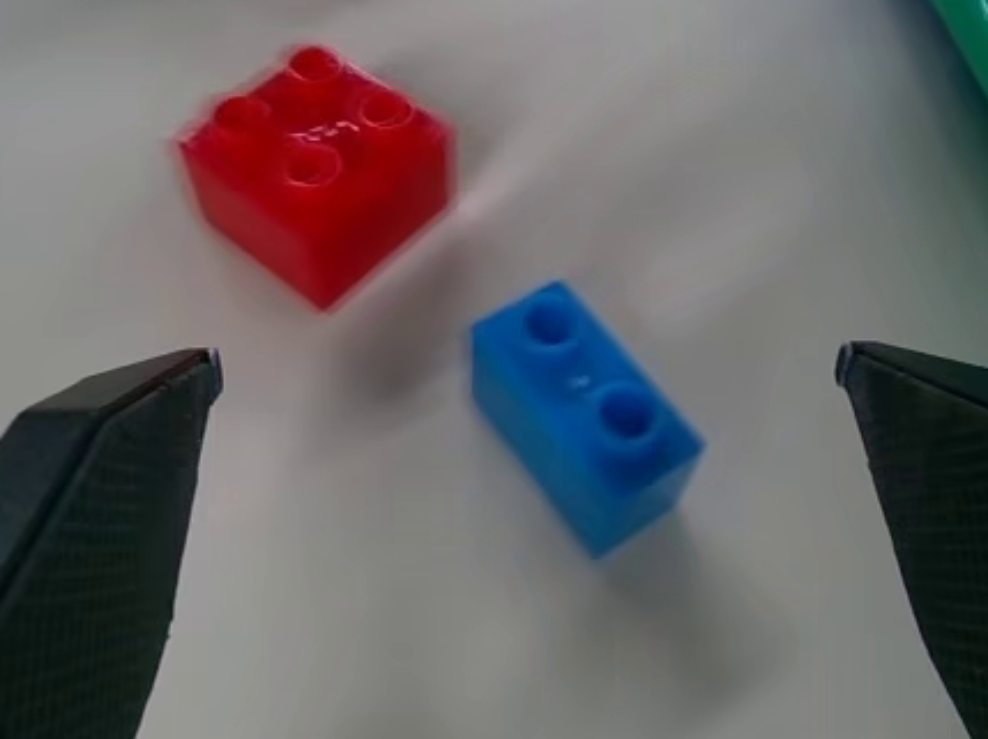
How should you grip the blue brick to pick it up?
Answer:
By its two long sides
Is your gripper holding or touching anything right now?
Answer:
No, the gripper is open and isn't holding or touching either brick.
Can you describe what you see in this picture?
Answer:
Two toy building bricks, one red and one blue, sit on a pale surface between two dark gripper fingers, with part of something green in the top right corner.
Estimate depth: the blue block at column 588, row 417. Report lengths in cm.
Answer:
Looks like 11.7 cm.
Measure longest side of the blue block at column 588, row 417. Report lengths in cm.
Answer:
Best guess, 3.6 cm.
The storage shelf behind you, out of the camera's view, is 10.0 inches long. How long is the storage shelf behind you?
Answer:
The storage shelf is 10.0 inches long.
